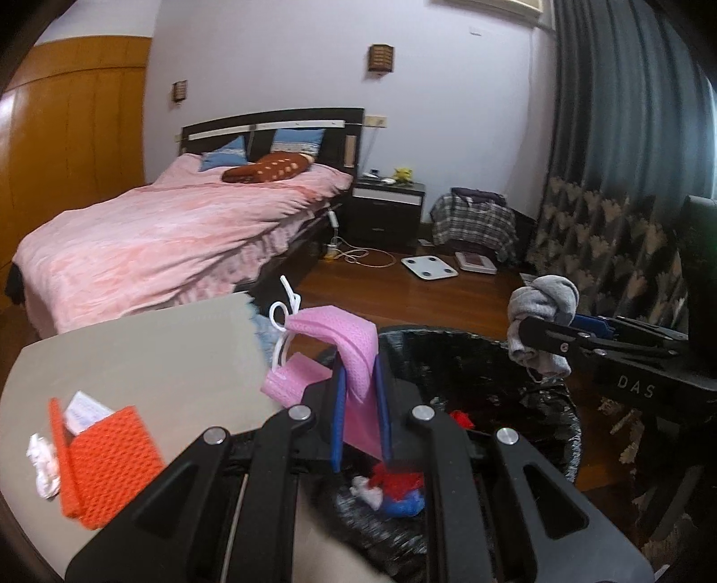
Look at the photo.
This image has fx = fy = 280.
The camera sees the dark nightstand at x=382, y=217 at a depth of 1.833 m.
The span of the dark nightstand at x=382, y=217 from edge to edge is 0.508 m.
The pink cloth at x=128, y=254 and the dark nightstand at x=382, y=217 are 1.562 m apart.
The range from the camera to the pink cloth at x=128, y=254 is 0.541 m.
